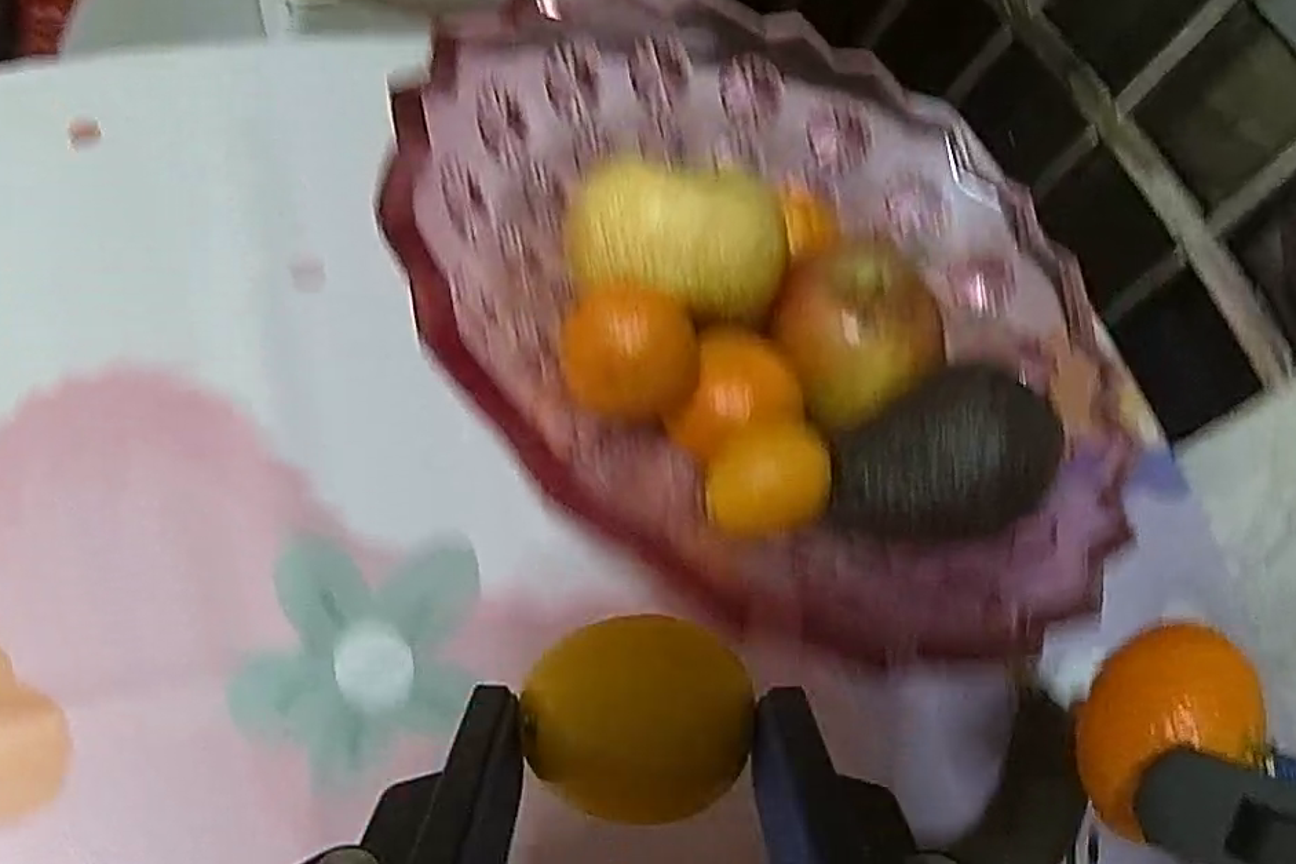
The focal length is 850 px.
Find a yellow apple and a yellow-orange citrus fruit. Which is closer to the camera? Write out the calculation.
Yellow apple: at (675, 236), depth ≈ 23.8 cm
Yellow-orange citrus fruit: at (638, 718), depth ≈ 11.1 cm
Depths: 11.1 < 23.8
Answer: yellow-orange citrus fruit
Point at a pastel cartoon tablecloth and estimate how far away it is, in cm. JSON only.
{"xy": [121, 449], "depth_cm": 20.7}
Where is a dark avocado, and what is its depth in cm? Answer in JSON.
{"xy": [948, 449], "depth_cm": 23.0}
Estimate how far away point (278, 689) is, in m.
0.199
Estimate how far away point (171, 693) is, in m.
0.187
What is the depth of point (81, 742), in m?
0.172
